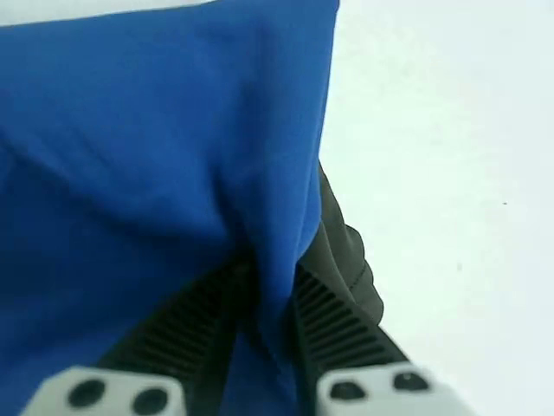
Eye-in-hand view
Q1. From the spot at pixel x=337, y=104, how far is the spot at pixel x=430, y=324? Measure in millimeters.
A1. 128 mm

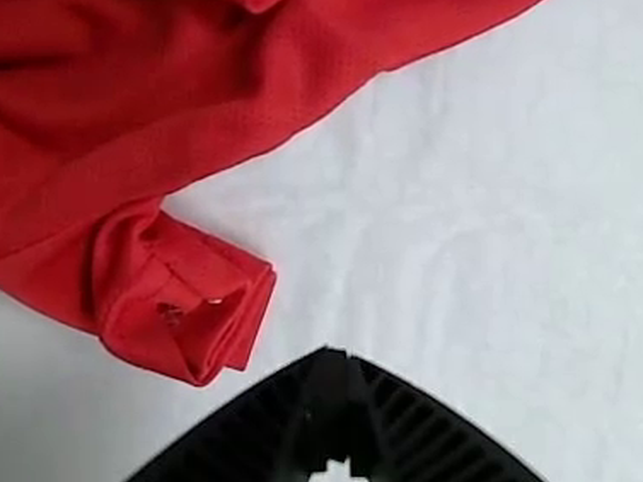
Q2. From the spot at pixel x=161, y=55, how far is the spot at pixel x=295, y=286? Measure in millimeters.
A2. 63 mm

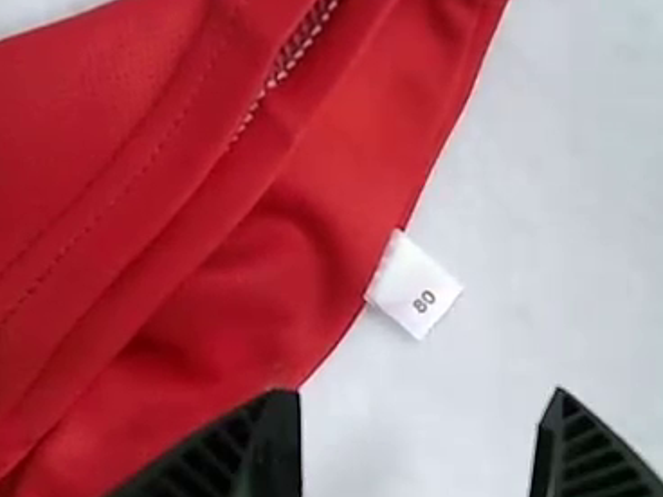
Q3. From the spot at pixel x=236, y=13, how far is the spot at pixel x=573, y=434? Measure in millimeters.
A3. 89 mm

